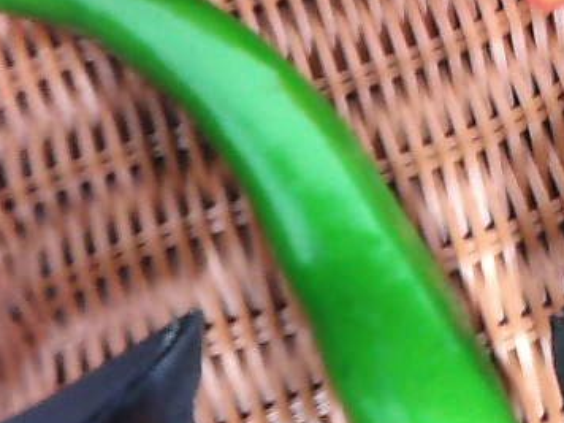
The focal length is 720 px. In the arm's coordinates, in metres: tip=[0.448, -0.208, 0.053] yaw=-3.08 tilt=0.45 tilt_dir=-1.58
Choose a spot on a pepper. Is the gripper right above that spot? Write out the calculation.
Pepper: at (338, 236)
Going straight down, the gripper lands at: (379, 333)
Error right in the picture: about -0.008 m
Error up in the picture: about 0.018 m
Picture right, in the arm's axes = (cos(yaw), sin(yaw)) = (cos(-3.08), sin(-3.08)) = (-0.998, -0.062)
Picture up, in the arm's axes = (-sin(yaw), cos(yaw)) = (0.062, -0.998)
Move = error right * picture right + error up * picture up = -0.008 * (-0.998, -0.062) + 0.018 * (0.062, -0.998) = (0.009, -0.017) m
Target = tip + move = (0.448, -0.208) + (0.009, -0.017) = (0.457, -0.225) m
Distance to move = sqrt(0.009^2 + (-0.017)^2) = 0.019 m
Lined up (within 0.02 m)? 0.019 < 0.02, so yes
